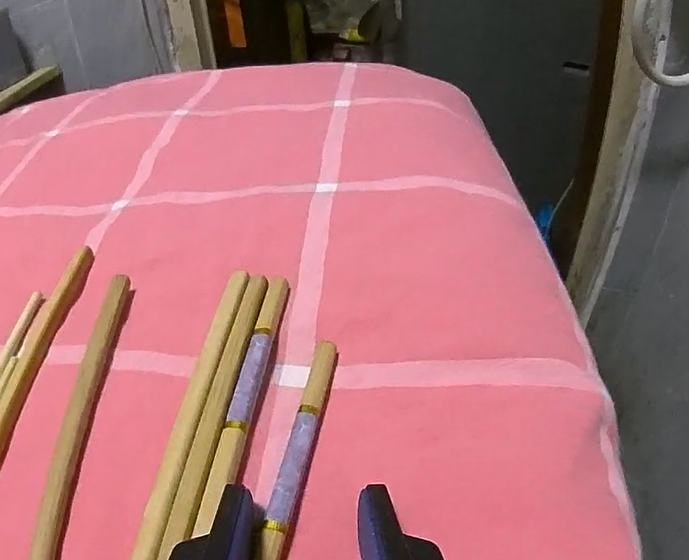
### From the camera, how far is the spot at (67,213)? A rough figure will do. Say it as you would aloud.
Twenty-four centimetres.

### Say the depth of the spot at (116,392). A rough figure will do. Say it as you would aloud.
Fifteen centimetres.

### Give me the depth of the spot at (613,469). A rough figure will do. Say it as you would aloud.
Twelve centimetres.

